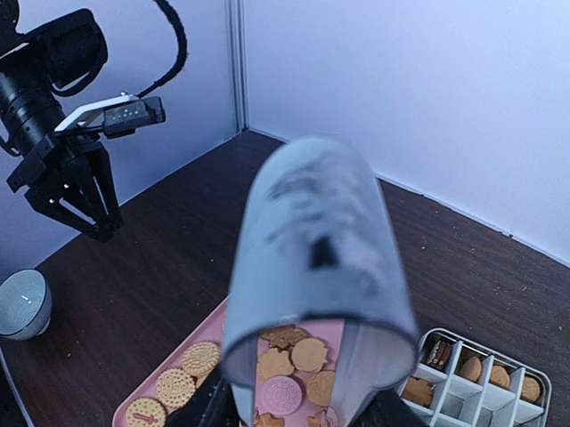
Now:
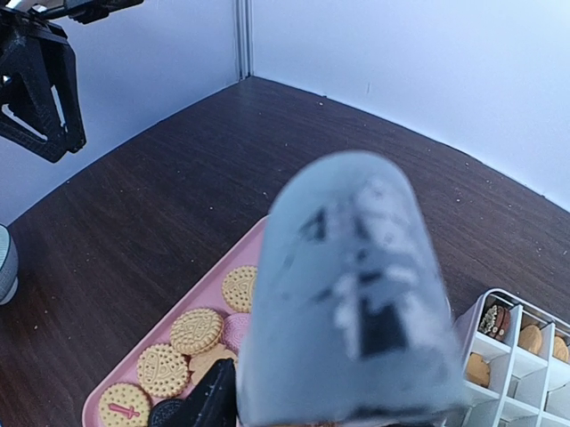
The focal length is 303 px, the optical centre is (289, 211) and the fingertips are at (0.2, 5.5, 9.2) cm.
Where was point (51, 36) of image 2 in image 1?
[91, 145]
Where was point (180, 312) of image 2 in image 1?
[189, 345]
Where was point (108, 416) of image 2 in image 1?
[133, 423]
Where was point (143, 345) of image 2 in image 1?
[161, 369]
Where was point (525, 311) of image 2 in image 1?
[466, 345]
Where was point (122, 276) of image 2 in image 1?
[141, 315]
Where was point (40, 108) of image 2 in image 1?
[93, 206]
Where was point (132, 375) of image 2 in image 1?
[152, 392]
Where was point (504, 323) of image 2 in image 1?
[444, 355]
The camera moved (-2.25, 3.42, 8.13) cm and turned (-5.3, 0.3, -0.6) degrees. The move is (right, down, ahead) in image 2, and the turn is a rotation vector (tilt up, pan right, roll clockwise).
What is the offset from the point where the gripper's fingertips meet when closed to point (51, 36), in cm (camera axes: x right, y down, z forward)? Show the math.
In image 1: (91, 145)
Lens distortion: too large to triangulate
Depth by eye ~ 13.7 cm
Right of the camera ~ -16.3 cm
Down from the camera ~ -12.0 cm
From the fingertips = (right, down, depth) - fingertips = (-16.3, -12.0, 13.7) - (0.2, 5.5, 9.2) = (-16.5, -17.5, 4.5) cm
Between the fingers? no
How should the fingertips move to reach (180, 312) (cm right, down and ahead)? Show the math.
In image 1: (189, 345)
Lens distortion: too large to triangulate
Depth by eye ~ 25.2 cm
Right of the camera ~ -9.9 cm
Down from the camera ~ 9.2 cm
From the fingertips = (right, down, depth) - fingertips = (-9.9, 9.2, 25.2) - (0.2, 5.5, 9.2) = (-10.1, 3.7, 16.0) cm
Between the fingers? no
